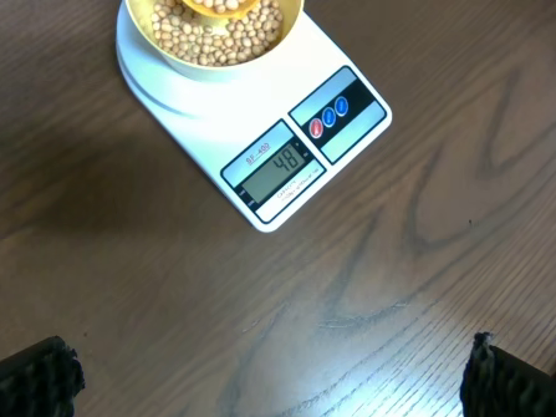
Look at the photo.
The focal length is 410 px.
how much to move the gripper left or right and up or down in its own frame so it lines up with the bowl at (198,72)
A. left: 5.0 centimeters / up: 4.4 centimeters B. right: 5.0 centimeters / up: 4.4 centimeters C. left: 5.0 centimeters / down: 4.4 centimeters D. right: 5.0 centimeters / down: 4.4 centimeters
A
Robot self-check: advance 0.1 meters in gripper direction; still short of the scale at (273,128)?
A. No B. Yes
B
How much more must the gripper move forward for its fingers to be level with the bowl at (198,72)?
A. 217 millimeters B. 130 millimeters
A
